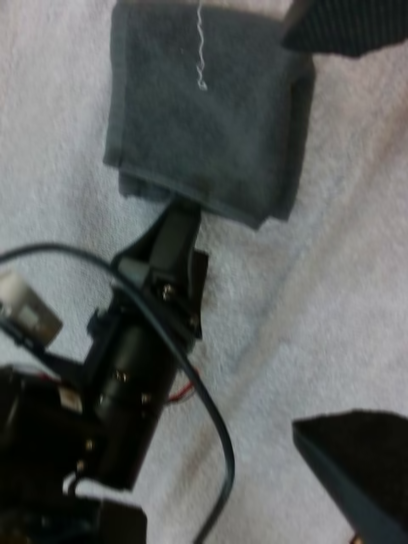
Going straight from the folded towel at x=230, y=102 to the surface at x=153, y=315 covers 17.0 cm.
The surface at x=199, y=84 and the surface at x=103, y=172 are 12.8 cm apart.
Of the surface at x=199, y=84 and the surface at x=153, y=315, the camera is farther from the surface at x=199, y=84.
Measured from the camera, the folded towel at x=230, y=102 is 37.6 cm away.
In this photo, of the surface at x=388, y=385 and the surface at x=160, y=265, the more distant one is the surface at x=388, y=385.
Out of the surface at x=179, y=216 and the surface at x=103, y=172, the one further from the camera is the surface at x=103, y=172.
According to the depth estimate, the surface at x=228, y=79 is 37.3 cm from the camera.
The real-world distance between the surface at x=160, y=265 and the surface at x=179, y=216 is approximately 5.2 cm.
